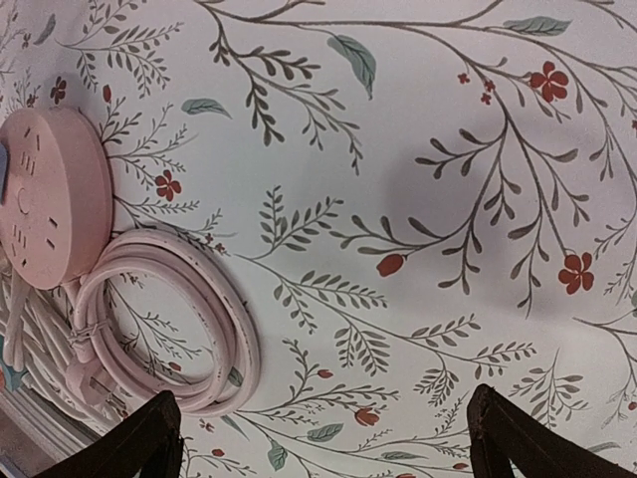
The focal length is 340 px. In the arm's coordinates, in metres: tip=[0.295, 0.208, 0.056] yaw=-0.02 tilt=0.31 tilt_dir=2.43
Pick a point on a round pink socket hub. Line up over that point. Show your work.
Round pink socket hub: pixel (56, 209)
Where the gripper would land: (349, 335)
Error right in the image: about -0.128 m
Error up in the image: about 0.058 m
Image right, in the arm's axes = (cos(yaw), sin(yaw)) = (cos(-0.02), sin(-0.02)) = (1.000, -0.020)
Image up, in the arm's axes = (-sin(yaw), cos(yaw)) = (0.020, 1.000)
Move = error right * image right + error up * image up = -0.128 * (1.000, -0.020) + 0.058 * (0.020, 1.000) = (-0.127, 0.061) m
New position = tip + move = (0.295, 0.208) + (-0.127, 0.061) = (0.168, 0.269) m
Distance to move = sqrt((-0.127)^2 + 0.061^2) = 0.141 m
Lined up before moving (within 0.02 m)? 0.141 >= 0.02, so no
